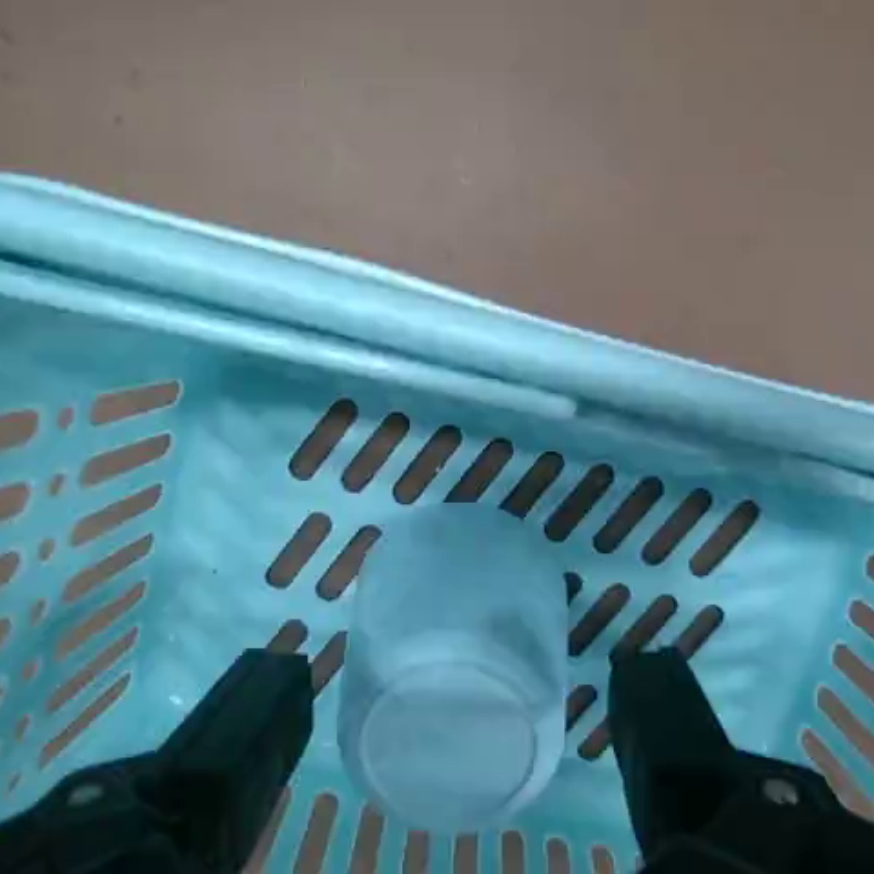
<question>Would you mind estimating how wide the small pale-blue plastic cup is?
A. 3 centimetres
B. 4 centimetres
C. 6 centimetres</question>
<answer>C</answer>
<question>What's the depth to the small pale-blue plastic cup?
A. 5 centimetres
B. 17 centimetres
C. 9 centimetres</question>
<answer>B</answer>
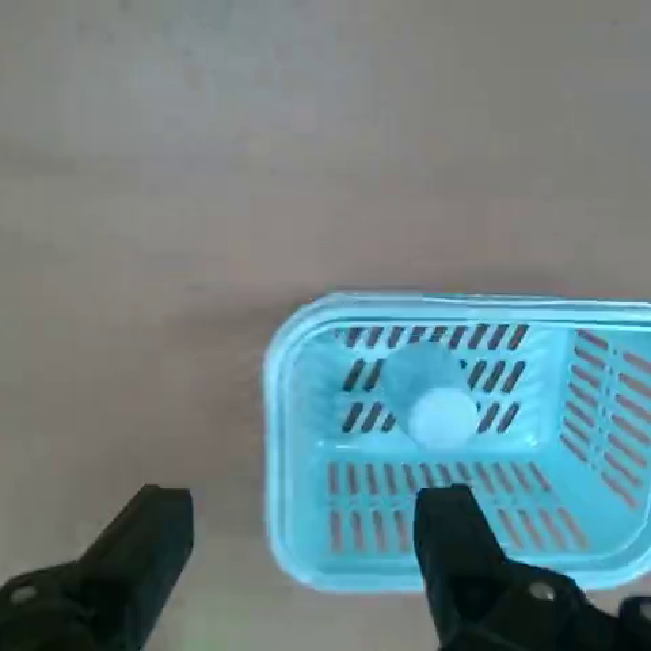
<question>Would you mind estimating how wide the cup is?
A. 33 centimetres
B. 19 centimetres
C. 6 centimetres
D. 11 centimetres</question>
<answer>C</answer>
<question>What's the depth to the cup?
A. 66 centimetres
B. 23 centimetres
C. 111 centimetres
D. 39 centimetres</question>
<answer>D</answer>
